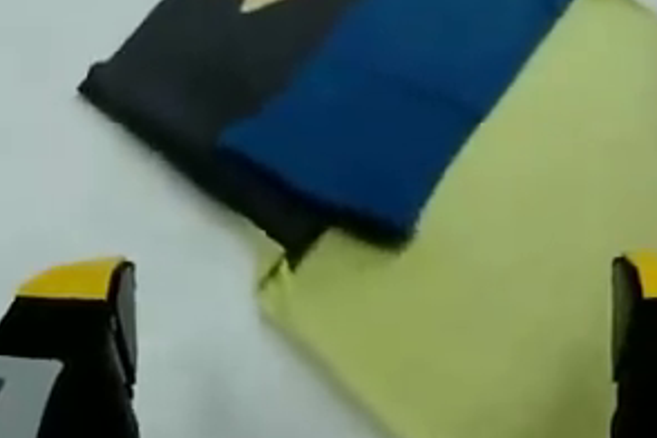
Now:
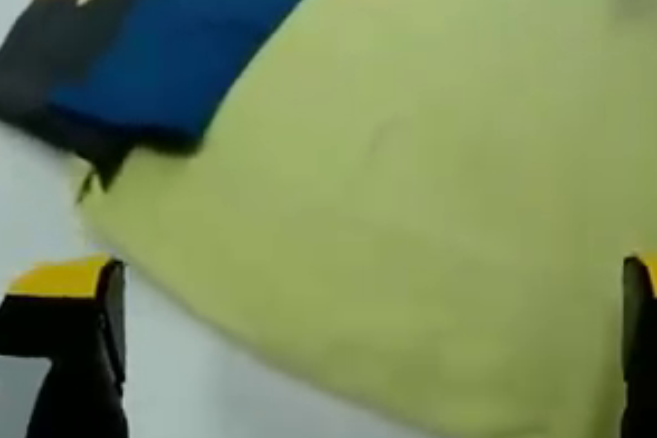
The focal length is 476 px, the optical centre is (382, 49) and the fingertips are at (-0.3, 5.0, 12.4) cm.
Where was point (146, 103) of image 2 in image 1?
[343, 175]
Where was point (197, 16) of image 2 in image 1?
[395, 73]
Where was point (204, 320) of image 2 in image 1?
out of view
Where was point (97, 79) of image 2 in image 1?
[275, 122]
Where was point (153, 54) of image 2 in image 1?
[346, 110]
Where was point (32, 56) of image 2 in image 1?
[177, 61]
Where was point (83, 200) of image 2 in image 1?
[267, 286]
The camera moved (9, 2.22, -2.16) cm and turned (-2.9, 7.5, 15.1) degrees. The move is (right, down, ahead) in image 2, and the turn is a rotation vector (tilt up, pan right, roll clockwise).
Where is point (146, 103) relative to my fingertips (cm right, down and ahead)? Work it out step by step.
In image 1: (343, 175)
Lens distortion: too large to triangulate
Depth ≈ 21.4 cm
Right of the camera ≈ -11.7 cm
Down from the camera ≈ 2.7 cm
From the fingertips = (right, down, depth) - fingertips = (-11.7, 2.7, 21.4) - (-0.3, 5.0, 12.4) = (-11.4, -2.3, 9.0) cm
Between the fingers? no
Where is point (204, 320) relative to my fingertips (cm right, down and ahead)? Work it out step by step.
In image 1: out of view, so can't triangulate
Depth ≈ 14.9 cm
Right of the camera ≈ -6.7 cm
Down from the camera ≈ 10.2 cm
From the fingertips = (right, down, depth) - fingertips = (-6.7, 10.2, 14.9) - (-0.3, 5.0, 12.4) = (-6.4, 5.2, 2.5) cm
Between the fingers? no
